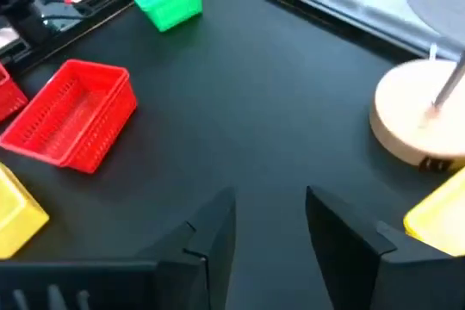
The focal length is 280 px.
Query: How far is the red basket at 62,133 laterally from where the fingertips are?
A) left: 0.293m
B) right: 0.293m
Result: A) left: 0.293m
